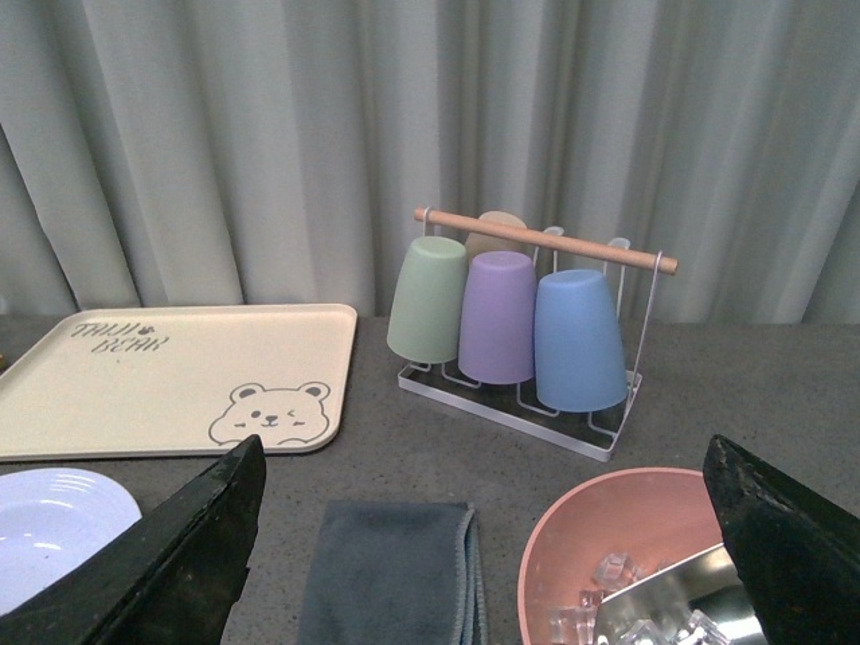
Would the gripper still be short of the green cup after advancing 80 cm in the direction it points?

No.

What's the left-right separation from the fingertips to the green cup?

Left by 0.8 cm.

